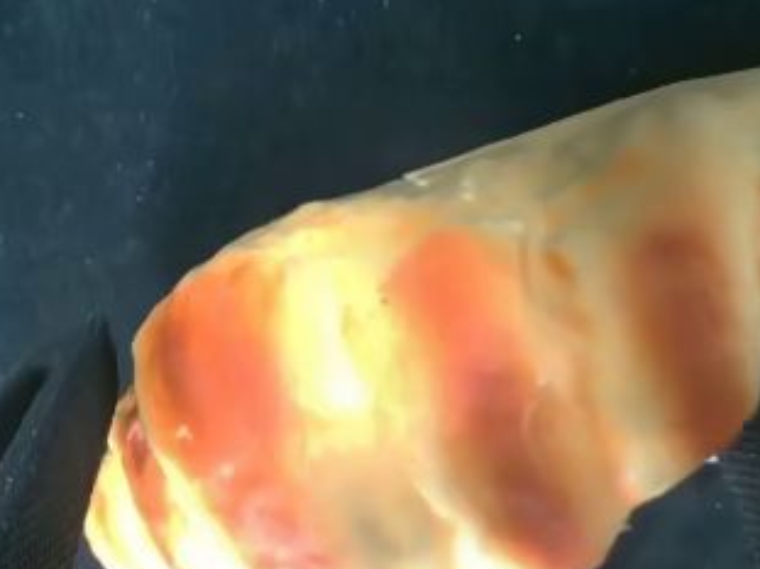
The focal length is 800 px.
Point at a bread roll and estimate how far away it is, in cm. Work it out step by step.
Pixel: (551, 369)
Endpoints: (412, 174), (677, 481)
Size in the image = √((677 - 412)² + (481 - 174)²) = 406 px
Physical size ≈ 4.8 cm
Distance from the camera = focal length · physical size / size in the image = 800 · 4.8 / 406 = 9.5 cm
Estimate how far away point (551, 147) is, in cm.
9.3
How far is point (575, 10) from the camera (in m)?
0.094
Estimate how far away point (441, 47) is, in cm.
9.9
